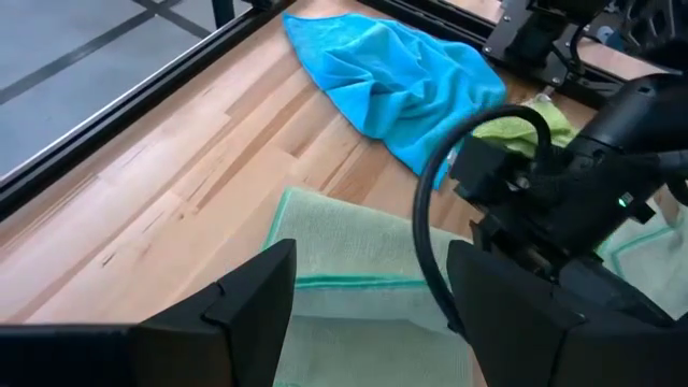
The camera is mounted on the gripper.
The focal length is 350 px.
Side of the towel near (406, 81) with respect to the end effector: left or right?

Right.

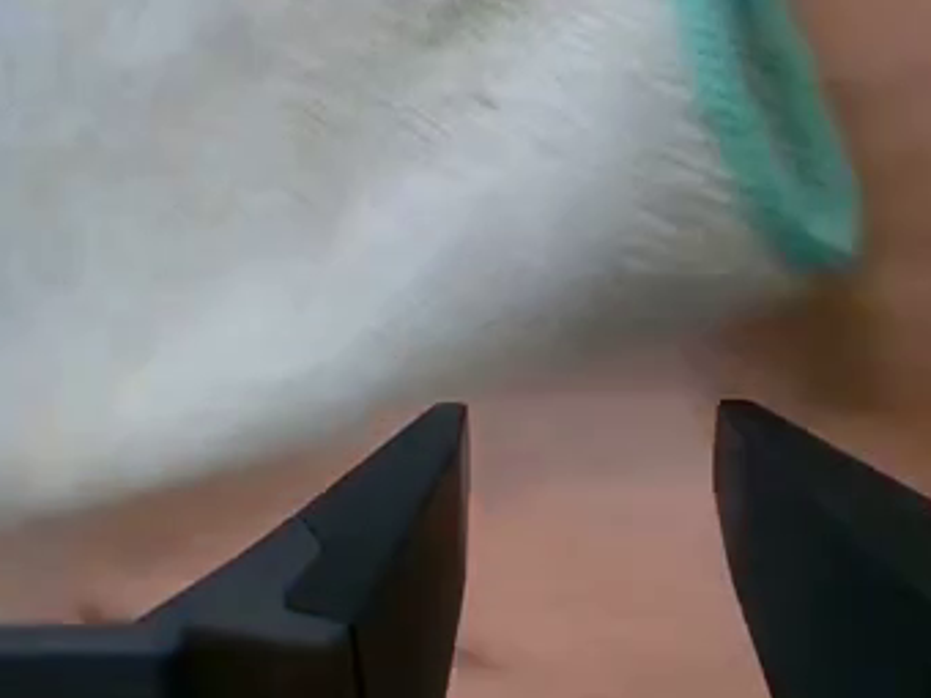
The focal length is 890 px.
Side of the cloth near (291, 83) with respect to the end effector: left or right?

Left.

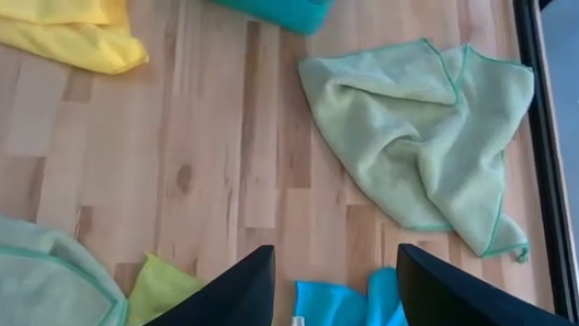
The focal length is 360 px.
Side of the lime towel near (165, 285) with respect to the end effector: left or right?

Left.

